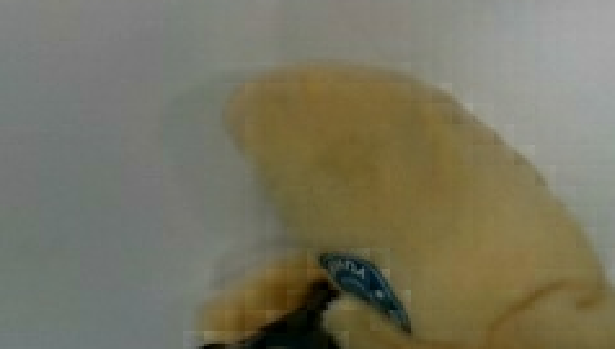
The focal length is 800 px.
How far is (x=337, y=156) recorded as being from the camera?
0.543 ft

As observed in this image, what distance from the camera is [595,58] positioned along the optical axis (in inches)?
6.46

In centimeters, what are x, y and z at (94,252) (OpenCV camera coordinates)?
(-4.4, 1.6, 16.6)

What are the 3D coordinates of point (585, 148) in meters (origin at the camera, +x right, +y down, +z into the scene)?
(0.058, -0.005, 0.166)

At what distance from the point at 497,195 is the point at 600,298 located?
0.028m

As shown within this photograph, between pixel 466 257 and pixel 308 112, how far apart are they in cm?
4.4

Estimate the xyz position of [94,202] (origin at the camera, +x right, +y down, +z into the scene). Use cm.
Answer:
(-4.4, 0.6, 16.5)

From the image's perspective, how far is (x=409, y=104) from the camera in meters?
0.165

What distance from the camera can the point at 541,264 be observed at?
15.8 cm

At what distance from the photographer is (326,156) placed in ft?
0.544

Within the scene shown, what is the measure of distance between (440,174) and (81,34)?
7.9 cm

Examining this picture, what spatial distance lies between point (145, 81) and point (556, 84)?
8.5cm

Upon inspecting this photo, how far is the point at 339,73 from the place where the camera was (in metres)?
0.165

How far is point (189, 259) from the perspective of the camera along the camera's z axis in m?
0.170

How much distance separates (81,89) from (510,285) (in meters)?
0.095

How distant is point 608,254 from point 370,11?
7.1 centimetres

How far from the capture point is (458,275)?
159mm

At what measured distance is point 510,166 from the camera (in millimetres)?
165
